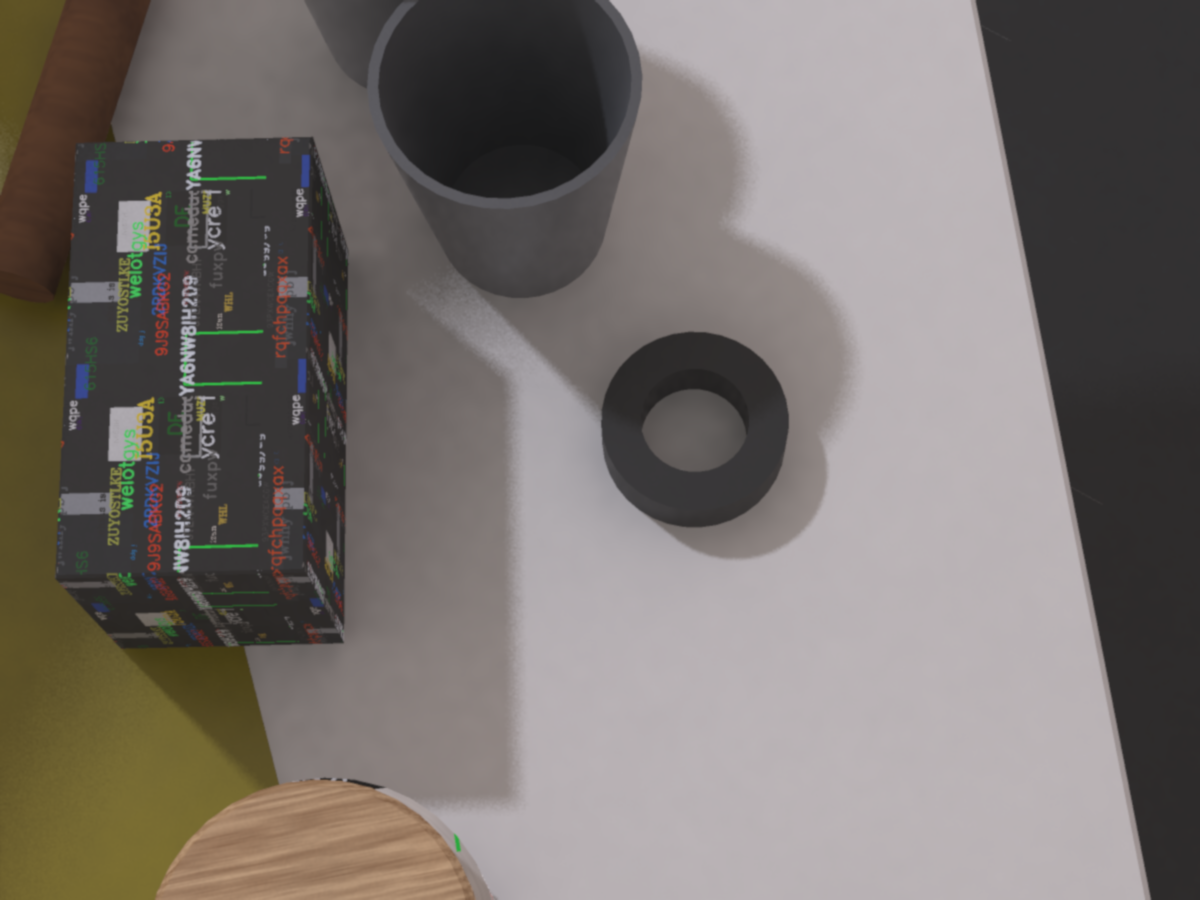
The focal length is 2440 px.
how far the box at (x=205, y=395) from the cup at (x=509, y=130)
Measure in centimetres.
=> That's roughly 15.3 centimeters.
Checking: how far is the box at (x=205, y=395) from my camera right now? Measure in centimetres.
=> That's 65.3 centimeters.
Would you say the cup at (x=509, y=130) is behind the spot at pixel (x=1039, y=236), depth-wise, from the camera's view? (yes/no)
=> no
